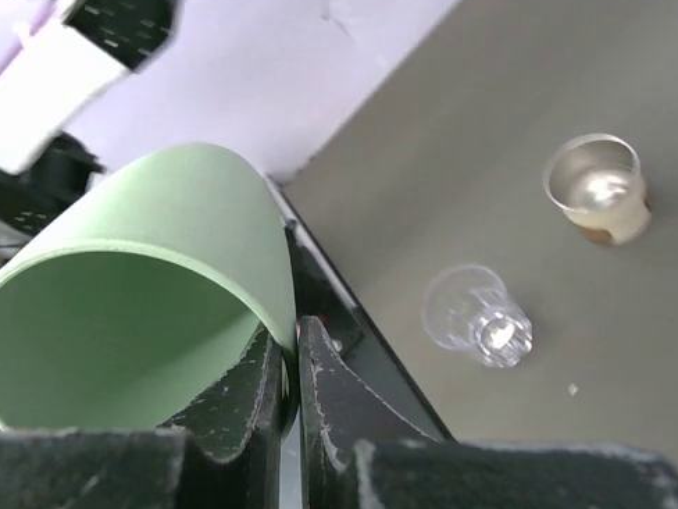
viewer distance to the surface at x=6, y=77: 39 centimetres
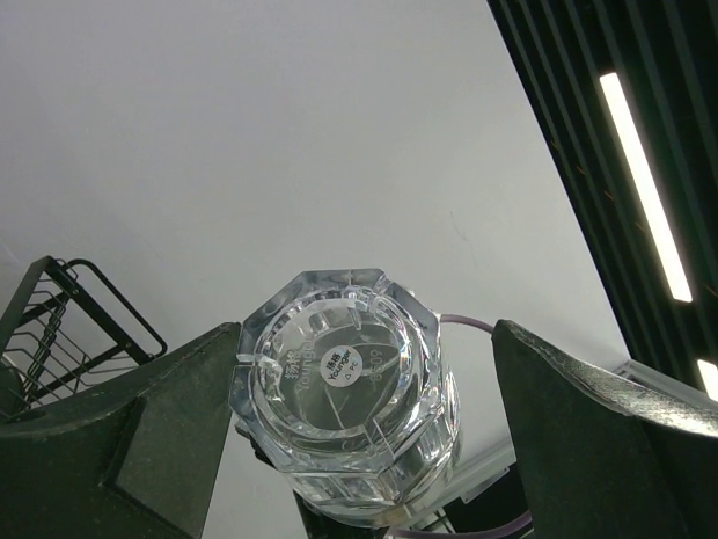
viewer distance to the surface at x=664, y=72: 177 centimetres
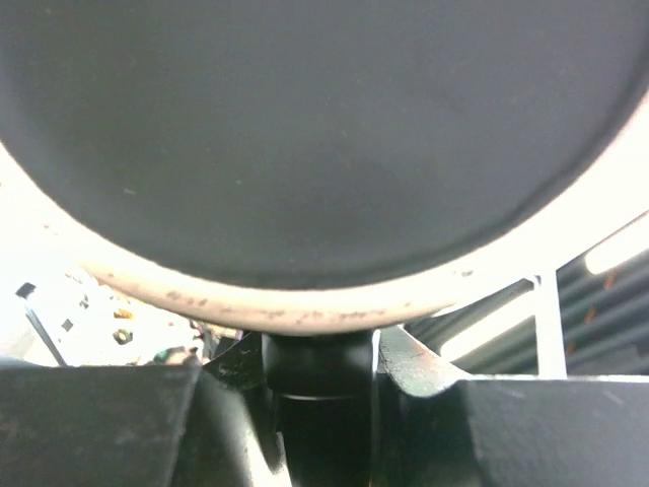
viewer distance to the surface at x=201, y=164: 7 centimetres
